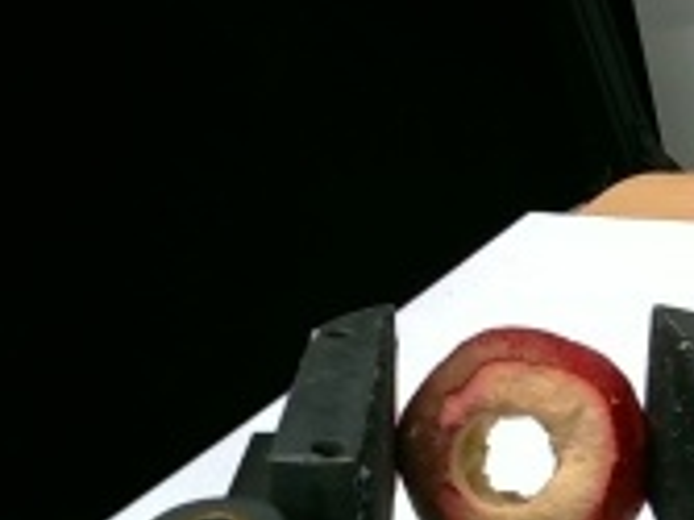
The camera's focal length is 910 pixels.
Camera distance of the surface at (575, 56)? No need to be exact. Tell me briefly. Maybe 151 cm.
Compute the depth of the surface at (488, 293) in camera coordinates. No need to be exact. Tell me briefly. Depth: 55 cm.
Find the distance between the surface at (222, 484) and the camera. No need to be exact. Tell me briefly. About 47 cm from the camera.
